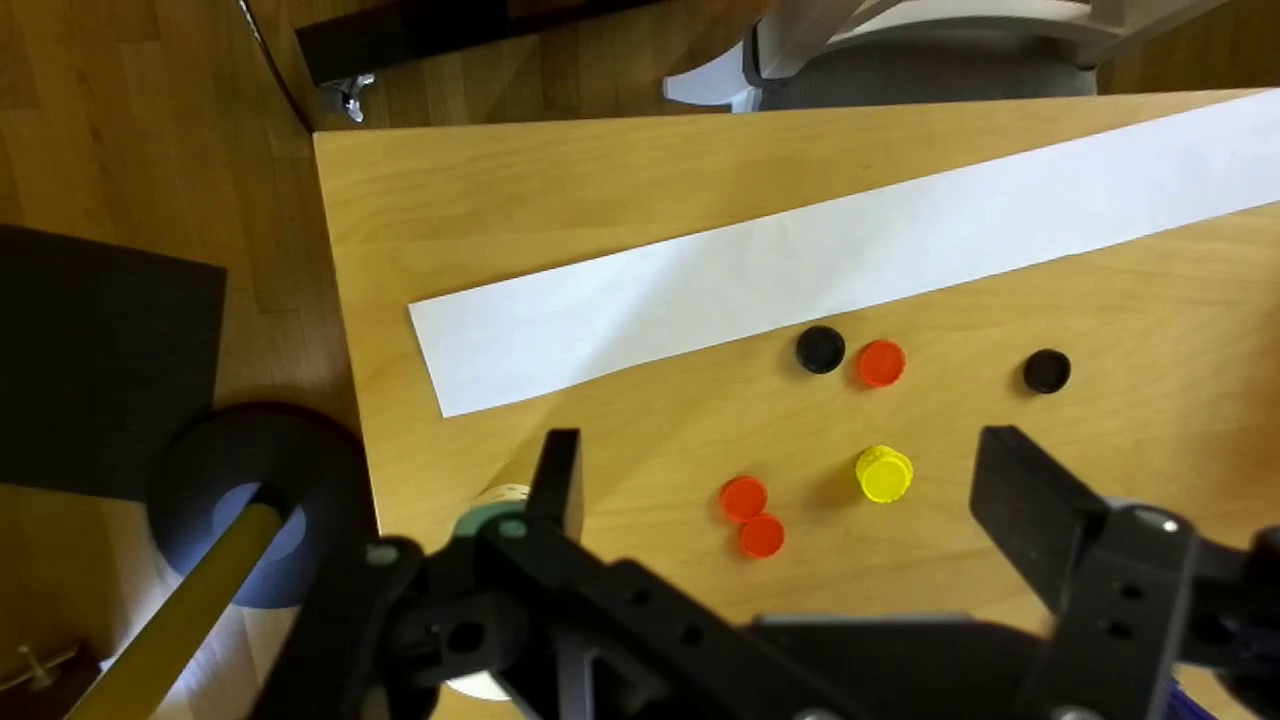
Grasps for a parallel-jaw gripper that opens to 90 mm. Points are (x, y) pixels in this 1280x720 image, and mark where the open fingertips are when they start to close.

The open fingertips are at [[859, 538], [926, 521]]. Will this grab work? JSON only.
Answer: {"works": false, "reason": "misses"}

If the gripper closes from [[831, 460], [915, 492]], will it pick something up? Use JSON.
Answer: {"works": true}

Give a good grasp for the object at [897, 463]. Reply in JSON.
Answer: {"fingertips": [[850, 500], [906, 439]]}

